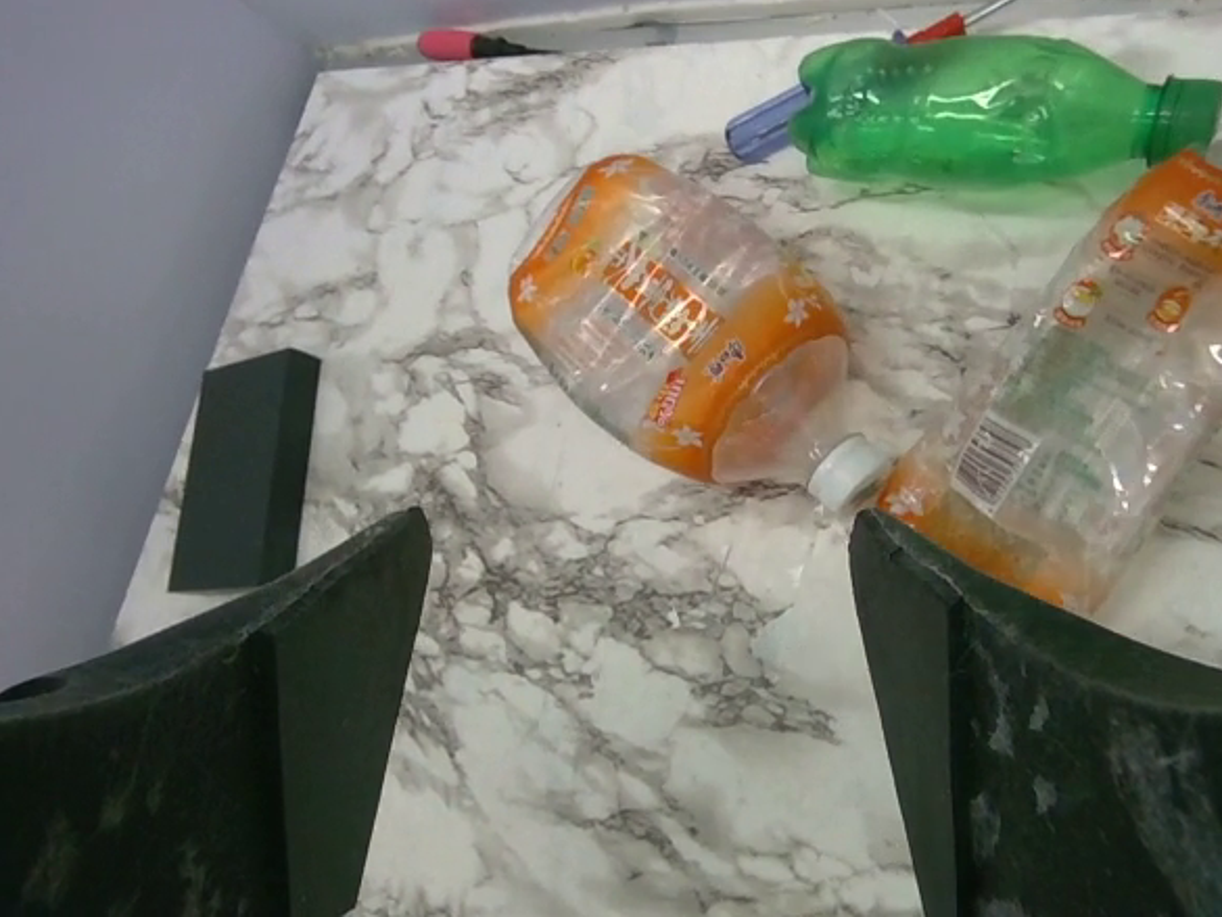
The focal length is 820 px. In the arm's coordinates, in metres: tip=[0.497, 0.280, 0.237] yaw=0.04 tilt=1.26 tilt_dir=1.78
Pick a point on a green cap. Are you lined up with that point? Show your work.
Green cap: at (1189, 101)
Spot straight below the gripper: (925, 629)
Error right in the picture ≈ 0.125 m
Error up in the picture ≈ 0.167 m
Picture right, in the arm's axes = (cos(yaw), sin(yaw)) = (cos(0.04), sin(0.04)) = (0.999, 0.040)
Picture up, in the arm's axes = (-sin(yaw), cos(yaw)) = (-0.040, 0.999)
Move = error right · picture right + error up · picture up = 0.125 · (0.999, 0.040) + 0.167 · (-0.040, 0.999) = (0.118, 0.172) m
New position = tip + move = (0.497, 0.280) + (0.118, 0.172) = (0.615, 0.452) m
Distance to move = √(0.118² + 0.172²) = 0.209 m
Lined up (within 0.02 m)? 0.209 ≥ 0.02, so no
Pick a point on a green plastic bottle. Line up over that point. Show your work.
Green plastic bottle: at (966, 111)
Spot straight below the gripper: (925, 629)
Error right in the picture ≈ 0.054 m
Error up in the picture ≈ 0.190 m
Picture right, in the arm's axes = (cos(yaw), sin(yaw)) = (cos(0.04), sin(0.04)) = (0.999, 0.040)
Picture up, in the arm's axes = (-sin(yaw), cos(yaw)) = (-0.040, 0.999)
Move = error right · picture right + error up · picture up = 0.054 · (0.999, 0.040) + 0.190 · (-0.040, 0.999) = (0.046, 0.192) m
New position = tip + move = (0.497, 0.280) + (0.046, 0.192) = (0.543, 0.472) m
Distance to move = √(0.046² + 0.192²) = 0.197 m
Lined up to begin with (within 0.02 m)? 0.197 ≥ 0.02, so no
